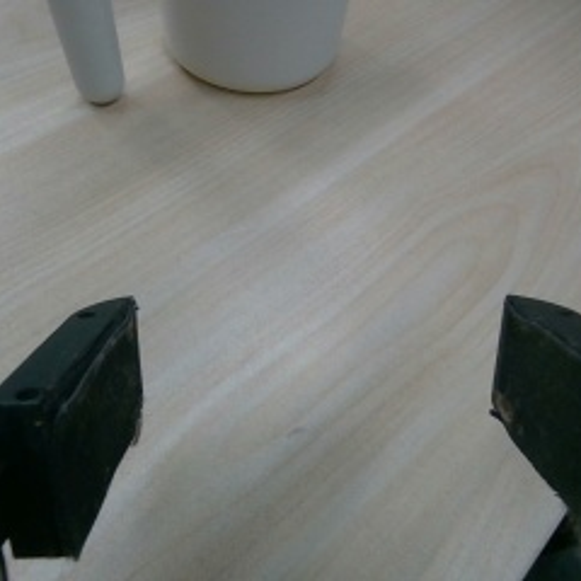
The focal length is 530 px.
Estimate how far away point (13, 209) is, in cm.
16.3
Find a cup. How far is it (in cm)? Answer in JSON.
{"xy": [255, 44], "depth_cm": 18.2}
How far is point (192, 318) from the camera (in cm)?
14.7
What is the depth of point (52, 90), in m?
0.194
